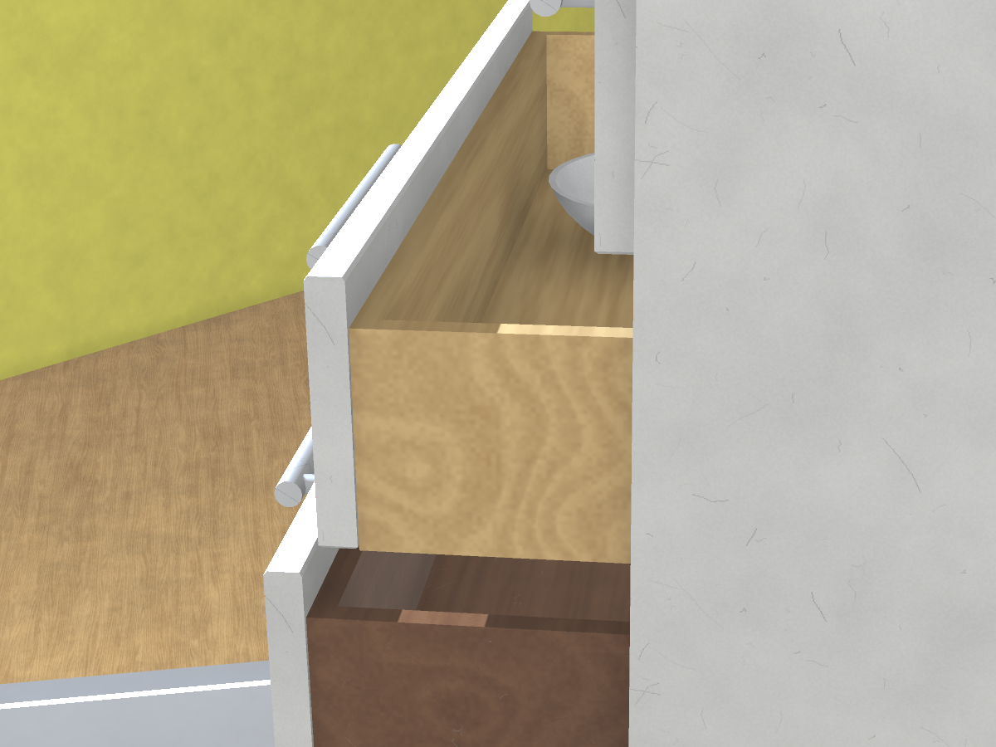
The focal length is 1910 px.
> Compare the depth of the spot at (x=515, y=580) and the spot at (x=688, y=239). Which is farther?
The spot at (x=515, y=580).
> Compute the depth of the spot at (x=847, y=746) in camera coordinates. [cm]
56.0 centimetres.
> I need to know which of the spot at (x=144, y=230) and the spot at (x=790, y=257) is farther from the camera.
The spot at (x=144, y=230).
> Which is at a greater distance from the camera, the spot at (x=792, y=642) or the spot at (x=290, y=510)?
The spot at (x=290, y=510).
